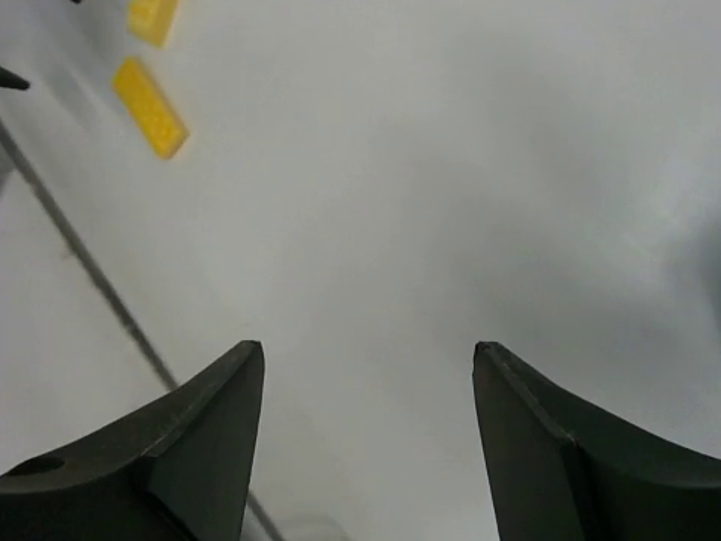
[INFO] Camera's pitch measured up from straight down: 30 degrees
